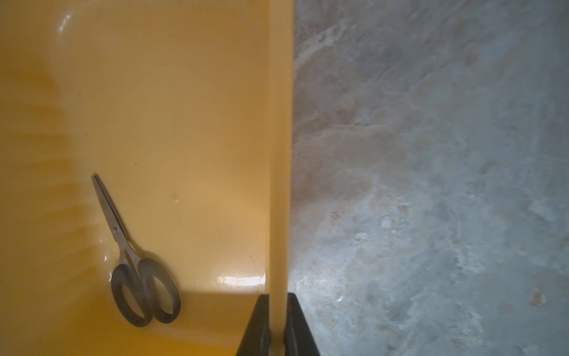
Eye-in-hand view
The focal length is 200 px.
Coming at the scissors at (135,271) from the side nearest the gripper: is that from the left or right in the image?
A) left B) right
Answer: B
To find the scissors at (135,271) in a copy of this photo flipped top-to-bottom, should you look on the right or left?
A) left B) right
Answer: A
